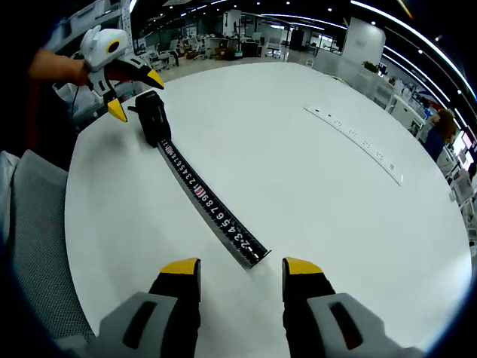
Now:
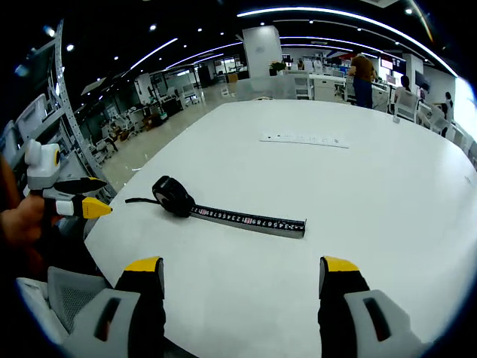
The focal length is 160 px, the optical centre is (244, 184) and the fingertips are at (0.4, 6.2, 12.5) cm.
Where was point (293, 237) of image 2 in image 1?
[236, 259]
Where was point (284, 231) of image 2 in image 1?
[230, 241]
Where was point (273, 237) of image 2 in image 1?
[213, 236]
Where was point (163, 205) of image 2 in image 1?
[141, 123]
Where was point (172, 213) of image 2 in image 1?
[144, 134]
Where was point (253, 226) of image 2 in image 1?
[198, 203]
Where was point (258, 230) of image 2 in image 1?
[203, 213]
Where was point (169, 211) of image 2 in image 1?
[144, 131]
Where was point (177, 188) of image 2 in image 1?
[156, 108]
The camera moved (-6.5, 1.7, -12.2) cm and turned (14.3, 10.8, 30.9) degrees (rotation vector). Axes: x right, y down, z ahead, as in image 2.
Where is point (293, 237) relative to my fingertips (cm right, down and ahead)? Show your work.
Match in image 1: (236, 259)
Lens distortion: small
Corrected for the turn = (236, 259) rotated by (-14.3, -10.8, -30.9) degrees = (262, 314)
Disparity in y = 314 − 237 = 77 px
Pixels from centre = 314 − 184 = 130 px
Depth = (focal length × move down − pixels from centre × move ahead) / disparity = (160 × 1.7 − 130 × (-12.2)) / 77 = (272 − (-1586)) / 77 = 1858 / 77 = 24.1 cm
Right of the camera ≈ 7.9 cm
Down from the camera ≈ 8.6 cm
From the fingertips = (right, down, depth) − fingertips = (7.9, 8.6, 24.1) − (0.4, 6.2, 12.5) = (7.5, 2.4, 11.6) cm
Between the fingers? no
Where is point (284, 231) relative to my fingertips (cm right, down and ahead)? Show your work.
Match in image 1: (230, 241)
Lens distortion: small
Corrected for the turn = (230, 241) rotated by (-14.3, -10.8, -30.9) degrees = (245, 299)
Disparity in y = 299 − 231 = 68 px
Pixels from centre = 299 − 184 = 115 px
Depth = (focal length × move down − pixels from centre × move ahead) / disparity = (160 × 1.7 − 115 × (-12.2)) / 68 = (272 − (-1403)) / 68 = 1675 / 68 = 24.6 cm
Right of the camera ≈ 6.5 cm
Down from the camera ≈ 7.5 cm
From the fingertips = (right, down, depth) − fingertips = (6.5, 7.5, 24.6) − (0.4, 6.2, 12.5) = (6.1, 1.3, 12.1) cm
Between the fingers? no
